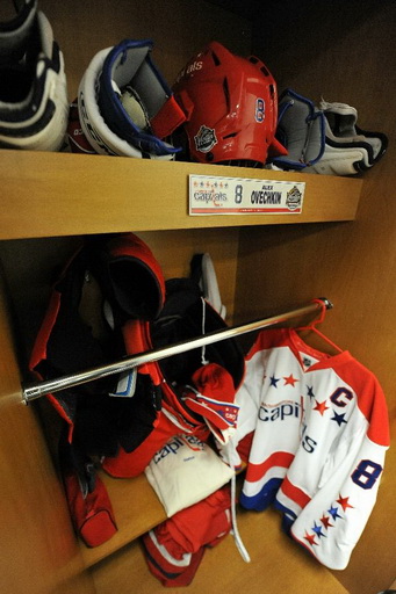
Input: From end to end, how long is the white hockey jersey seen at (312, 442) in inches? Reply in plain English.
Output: Roughly 30 in.
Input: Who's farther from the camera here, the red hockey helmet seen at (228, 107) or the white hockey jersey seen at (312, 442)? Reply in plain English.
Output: The white hockey jersey is more distant.
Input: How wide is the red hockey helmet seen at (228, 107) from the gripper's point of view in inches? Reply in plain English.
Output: Somewhere near 8 in.
